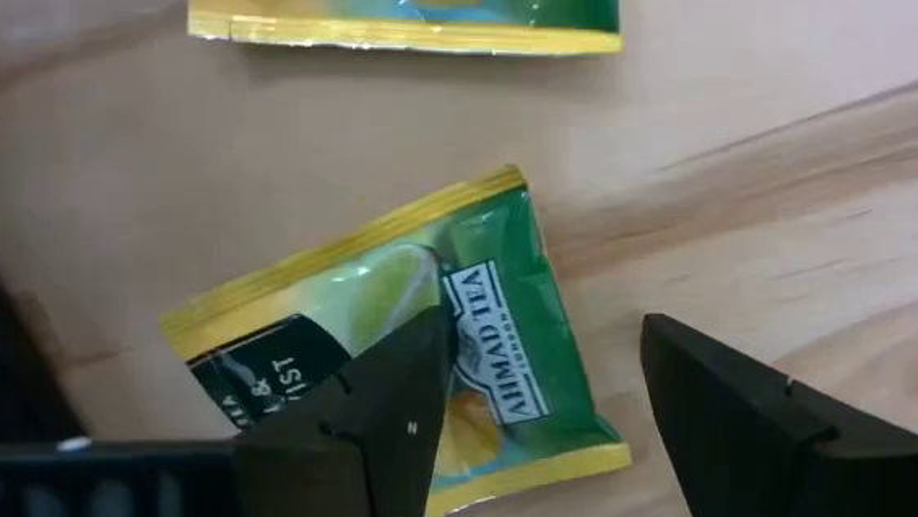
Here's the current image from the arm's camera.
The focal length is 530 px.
### Locate a green-and-yellow tea sachet and estimate the distance from the camera (mm).
x=382, y=298, 91 millimeters

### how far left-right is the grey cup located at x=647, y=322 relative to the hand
I can't find the grey cup in this picture.

